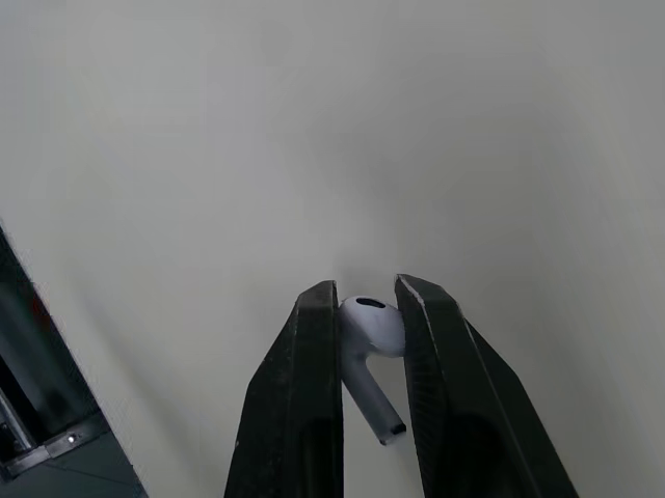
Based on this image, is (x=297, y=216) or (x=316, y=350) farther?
(x=297, y=216)

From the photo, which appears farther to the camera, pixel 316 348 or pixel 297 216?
pixel 297 216

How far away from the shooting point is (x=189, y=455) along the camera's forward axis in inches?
5.54

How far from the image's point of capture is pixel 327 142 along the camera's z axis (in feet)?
0.380

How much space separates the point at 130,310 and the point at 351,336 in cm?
8.7

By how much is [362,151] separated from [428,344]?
0.210 feet

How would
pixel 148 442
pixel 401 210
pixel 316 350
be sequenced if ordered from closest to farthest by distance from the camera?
pixel 316 350, pixel 401 210, pixel 148 442

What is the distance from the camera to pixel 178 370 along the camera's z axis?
0.444ft

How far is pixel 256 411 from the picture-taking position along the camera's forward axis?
6.2 cm

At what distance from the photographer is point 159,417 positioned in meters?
0.139

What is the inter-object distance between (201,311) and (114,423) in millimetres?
57

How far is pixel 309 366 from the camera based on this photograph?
66mm

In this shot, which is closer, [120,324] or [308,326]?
[308,326]

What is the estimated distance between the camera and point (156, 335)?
134 mm

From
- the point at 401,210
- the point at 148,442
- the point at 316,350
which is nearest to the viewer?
the point at 316,350

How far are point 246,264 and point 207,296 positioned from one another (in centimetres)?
1.8

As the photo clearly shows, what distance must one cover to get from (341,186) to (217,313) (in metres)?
0.057

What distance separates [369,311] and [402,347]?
10 millimetres

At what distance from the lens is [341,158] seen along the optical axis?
11.6 cm

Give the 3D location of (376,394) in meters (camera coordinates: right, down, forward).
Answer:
(0.008, 0.029, 0.080)

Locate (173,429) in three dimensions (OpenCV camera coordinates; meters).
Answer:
(-0.057, 0.063, 0.139)

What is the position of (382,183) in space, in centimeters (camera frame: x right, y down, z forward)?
(1.4, -1.9, 11.6)

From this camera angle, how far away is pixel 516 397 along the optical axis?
0.063m
